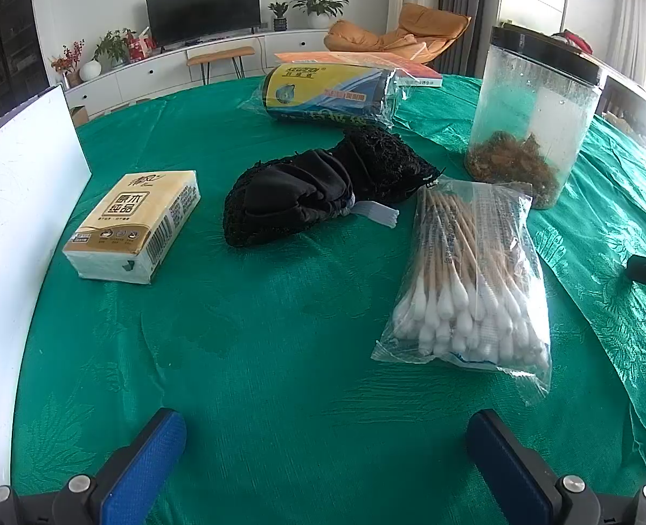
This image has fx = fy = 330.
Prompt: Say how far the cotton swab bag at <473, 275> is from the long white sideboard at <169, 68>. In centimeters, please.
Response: About 273.5 centimeters.

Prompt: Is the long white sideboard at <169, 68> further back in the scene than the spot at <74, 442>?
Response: Yes.

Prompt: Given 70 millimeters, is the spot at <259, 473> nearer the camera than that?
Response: No.

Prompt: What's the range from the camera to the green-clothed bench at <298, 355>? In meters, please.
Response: About 0.126 meters.

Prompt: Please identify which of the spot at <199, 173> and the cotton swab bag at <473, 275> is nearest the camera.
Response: The cotton swab bag at <473, 275>.

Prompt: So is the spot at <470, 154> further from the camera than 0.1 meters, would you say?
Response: Yes.

